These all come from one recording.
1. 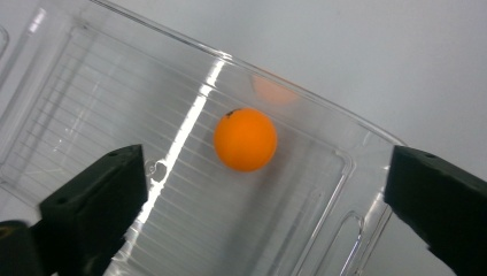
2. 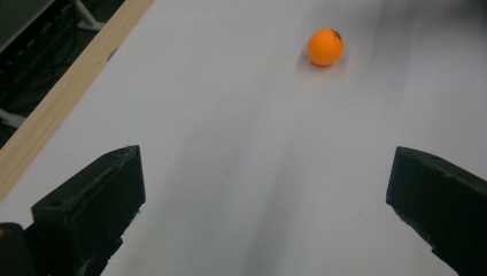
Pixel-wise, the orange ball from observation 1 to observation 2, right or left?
Right
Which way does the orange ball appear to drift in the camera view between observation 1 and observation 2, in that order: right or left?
Right
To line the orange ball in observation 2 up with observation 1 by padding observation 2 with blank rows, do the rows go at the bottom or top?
Top
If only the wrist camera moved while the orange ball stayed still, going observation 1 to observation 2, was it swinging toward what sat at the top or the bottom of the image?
The bottom
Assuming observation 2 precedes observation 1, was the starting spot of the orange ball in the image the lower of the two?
No
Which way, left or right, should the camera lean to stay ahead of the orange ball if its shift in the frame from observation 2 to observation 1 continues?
Left
